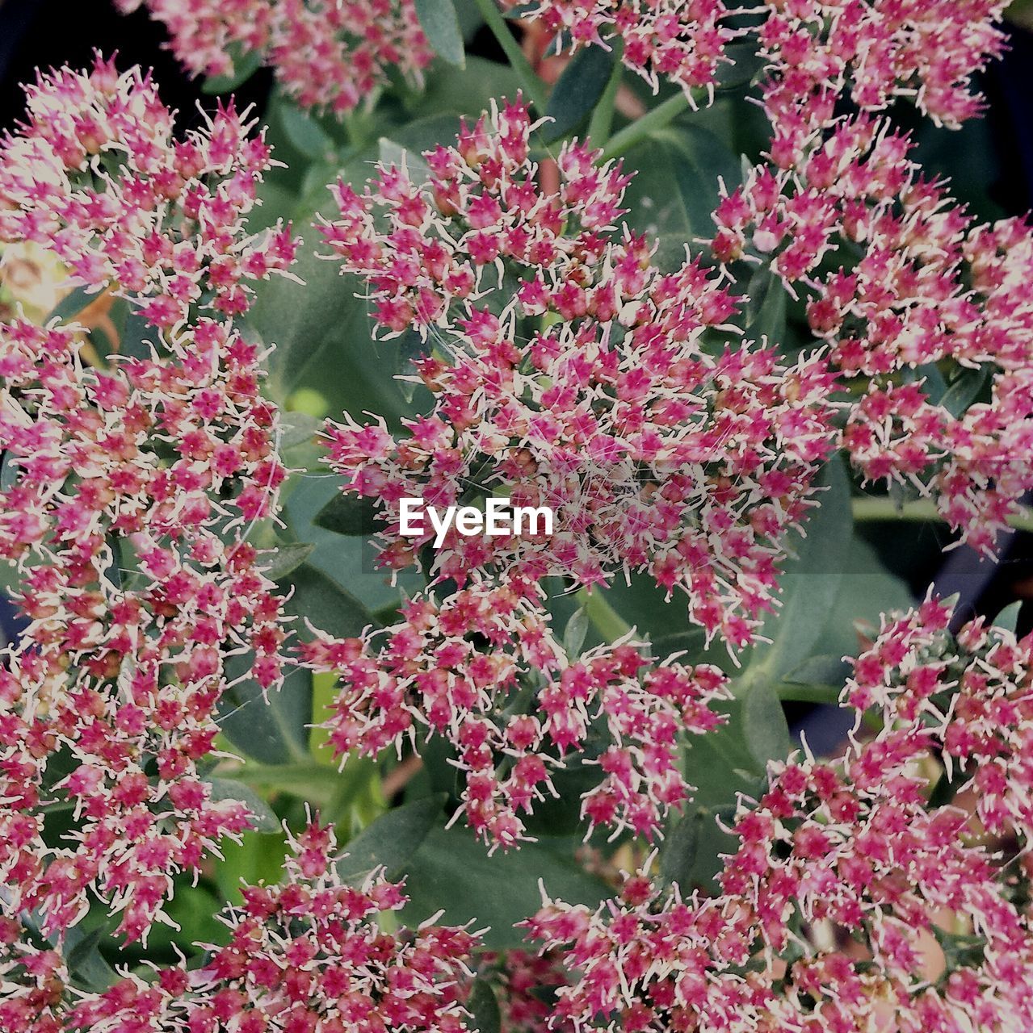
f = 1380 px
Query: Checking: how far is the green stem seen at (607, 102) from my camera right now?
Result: The depth is 25.0 centimetres.
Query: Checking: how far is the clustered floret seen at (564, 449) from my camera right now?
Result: The depth is 22.5 centimetres.
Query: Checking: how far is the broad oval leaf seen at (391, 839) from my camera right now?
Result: The depth is 23.3 centimetres.
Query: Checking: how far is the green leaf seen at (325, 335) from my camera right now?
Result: The depth is 24.8 centimetres.
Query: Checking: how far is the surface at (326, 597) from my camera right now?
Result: The depth is 23.9 centimetres.
